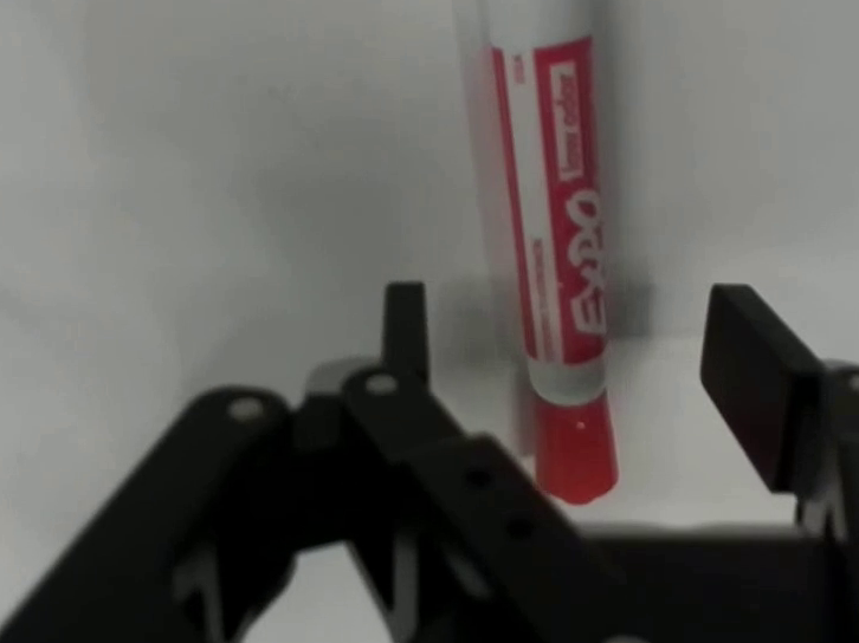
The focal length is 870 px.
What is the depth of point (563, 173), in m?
0.17
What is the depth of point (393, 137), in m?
0.18
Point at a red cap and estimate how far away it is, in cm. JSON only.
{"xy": [575, 473], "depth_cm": 19.6}
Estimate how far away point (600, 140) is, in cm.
18.6
